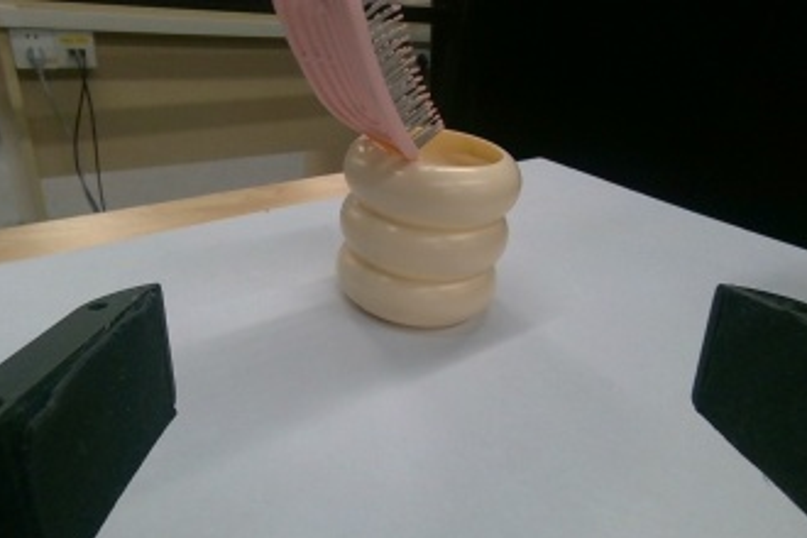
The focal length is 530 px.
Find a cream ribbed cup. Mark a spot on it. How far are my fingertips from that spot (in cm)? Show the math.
Where the fingertips would meet: pixel (424, 323), depth ≈ 11.2 cm
Cream ribbed cup: pixel (424, 209), depth ≈ 27.3 cm
Forward = object depth − fingertip depth = 27.3 − 11.2 = 16.1 cm
Right of the fingertips ≈ 1.5 cm
Down from the fingertips ≈ -4.9 cm
Straight-line distance = √(forward² + right² + down²) = √(16.1² + 1.5² + (-4.9)²) = 16.9 cm
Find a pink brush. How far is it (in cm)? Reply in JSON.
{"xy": [346, 33], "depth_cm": 22.2}
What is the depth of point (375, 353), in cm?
29.4
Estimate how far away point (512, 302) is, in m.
0.36
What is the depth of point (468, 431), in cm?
25.0
